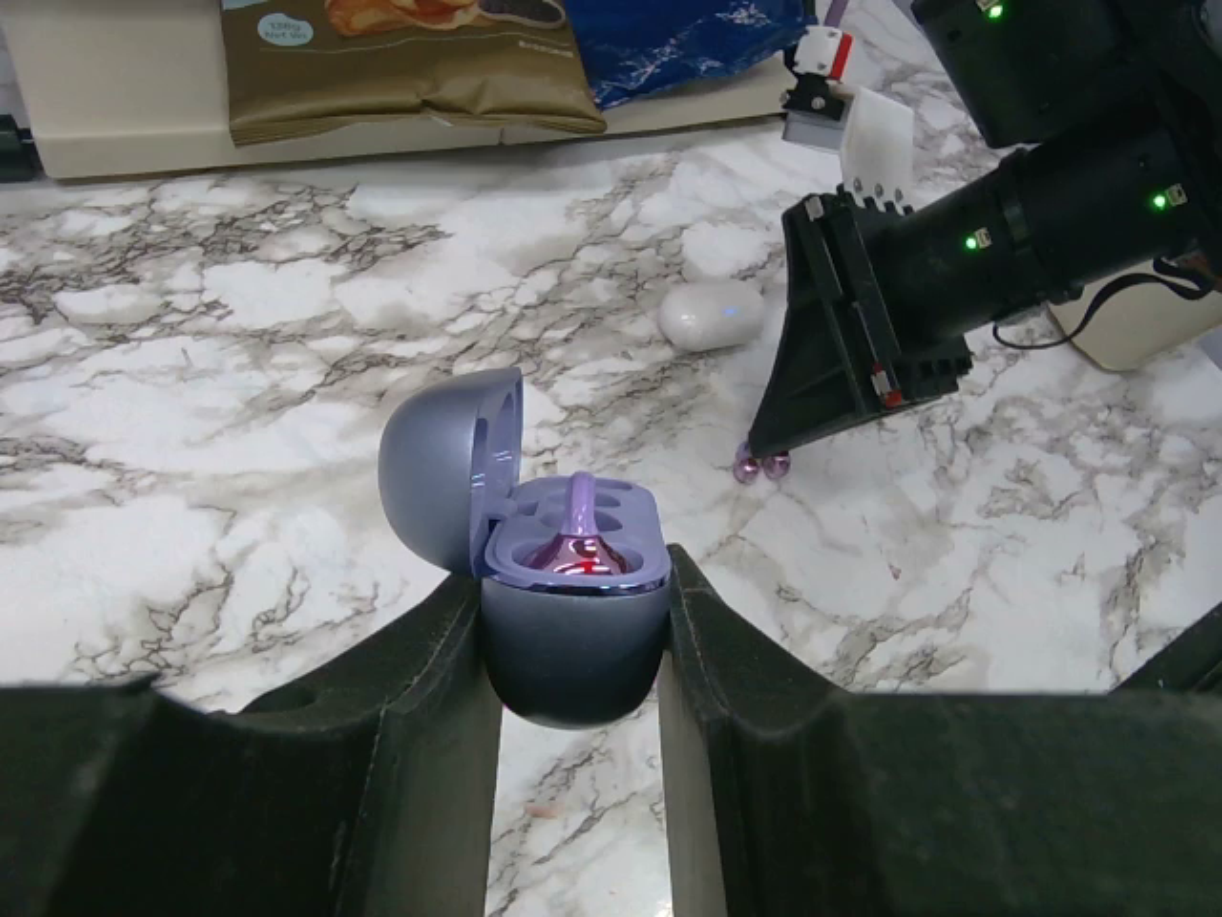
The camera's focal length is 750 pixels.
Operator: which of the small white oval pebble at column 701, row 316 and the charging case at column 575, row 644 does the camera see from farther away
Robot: the small white oval pebble
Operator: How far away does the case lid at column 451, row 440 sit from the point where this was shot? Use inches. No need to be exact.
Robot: 5 inches
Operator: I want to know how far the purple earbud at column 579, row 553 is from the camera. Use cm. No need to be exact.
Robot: 12 centimeters
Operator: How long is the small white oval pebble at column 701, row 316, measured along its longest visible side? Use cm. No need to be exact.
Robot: 6 centimeters
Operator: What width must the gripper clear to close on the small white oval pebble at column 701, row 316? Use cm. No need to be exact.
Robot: 4 centimeters
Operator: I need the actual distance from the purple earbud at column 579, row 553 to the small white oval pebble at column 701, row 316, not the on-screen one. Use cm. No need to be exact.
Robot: 31 centimeters
